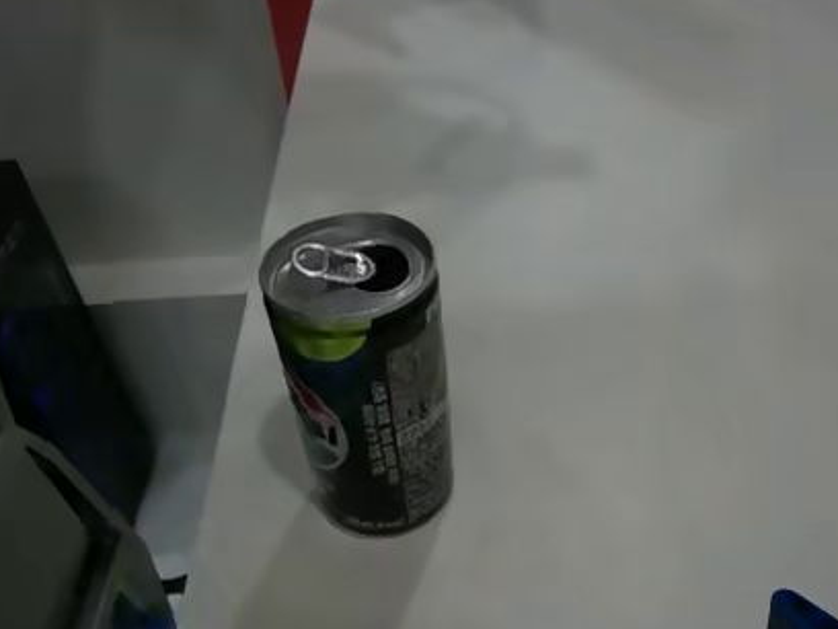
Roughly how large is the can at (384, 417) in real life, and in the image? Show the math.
Real size ~ 11.0 cm
Edge pixels: (334, 216), (412, 529)
Size in pixels = sqrt((412 - 334)**2 + (529 - 216)**2) = 323 px
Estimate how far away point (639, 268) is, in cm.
40.0
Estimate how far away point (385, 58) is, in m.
0.579
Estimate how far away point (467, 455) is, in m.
0.314
